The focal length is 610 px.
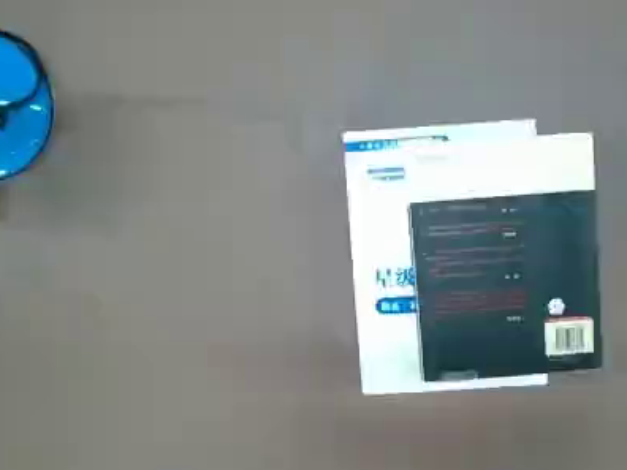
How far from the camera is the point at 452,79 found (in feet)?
1.90

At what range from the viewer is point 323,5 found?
1.964ft

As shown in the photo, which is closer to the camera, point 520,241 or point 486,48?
point 520,241

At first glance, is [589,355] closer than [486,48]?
Yes

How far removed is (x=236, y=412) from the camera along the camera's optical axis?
0.62m

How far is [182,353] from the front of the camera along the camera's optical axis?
2.063ft

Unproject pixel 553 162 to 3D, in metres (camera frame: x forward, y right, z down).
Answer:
(0.518, 0.208, -0.063)

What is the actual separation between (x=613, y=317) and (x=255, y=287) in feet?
1.15

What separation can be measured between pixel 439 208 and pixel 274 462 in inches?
12.15

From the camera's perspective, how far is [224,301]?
621 mm

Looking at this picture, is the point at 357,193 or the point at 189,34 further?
the point at 189,34

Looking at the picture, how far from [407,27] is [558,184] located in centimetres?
20.4

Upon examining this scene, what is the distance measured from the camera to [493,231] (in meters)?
0.53

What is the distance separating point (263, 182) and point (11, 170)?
0.24m

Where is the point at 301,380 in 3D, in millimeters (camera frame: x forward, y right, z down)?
(609, -11, 146)

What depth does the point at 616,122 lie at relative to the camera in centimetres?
55.5

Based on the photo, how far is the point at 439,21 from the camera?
0.58m
